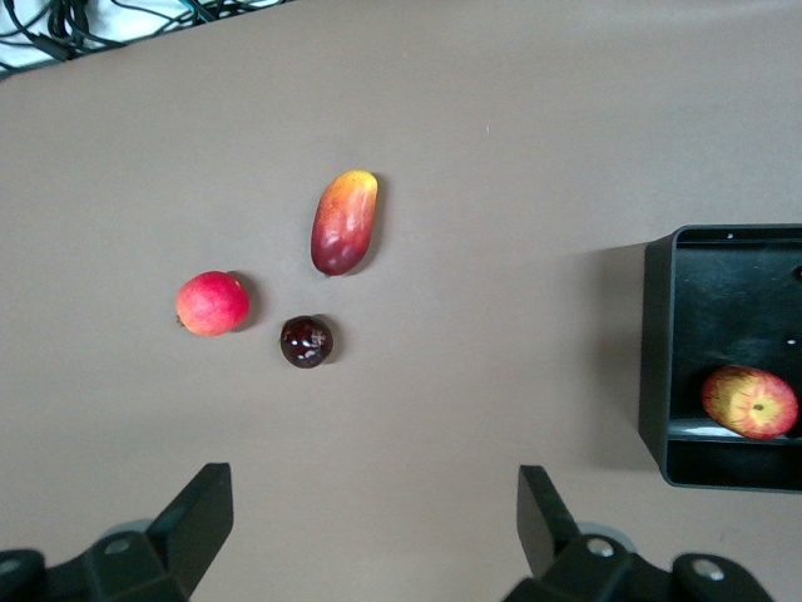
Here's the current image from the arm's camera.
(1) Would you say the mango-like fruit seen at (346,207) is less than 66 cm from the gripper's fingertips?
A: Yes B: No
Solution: A: Yes
